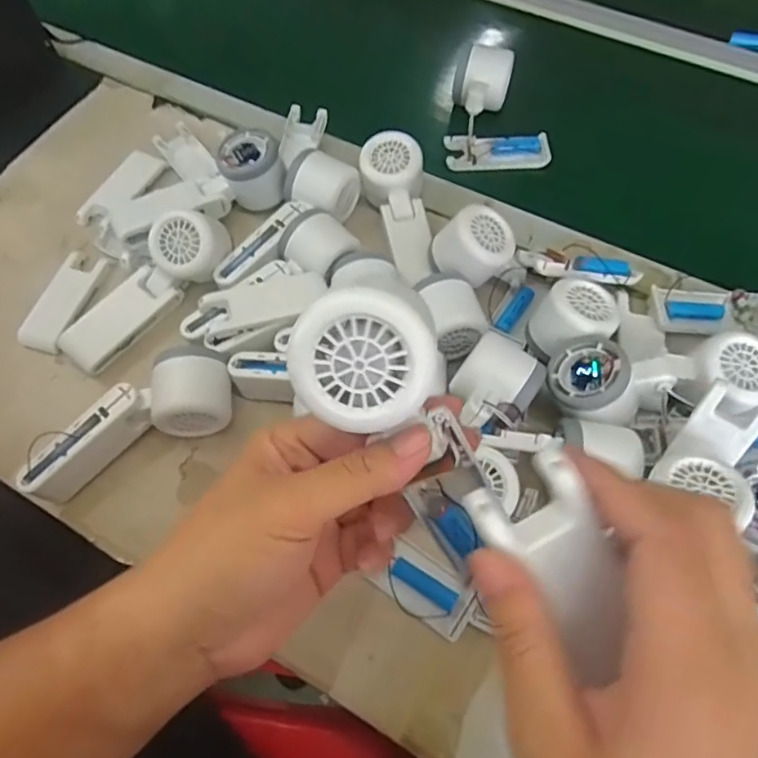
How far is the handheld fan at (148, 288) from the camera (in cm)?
49.1
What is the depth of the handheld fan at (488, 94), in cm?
58.1
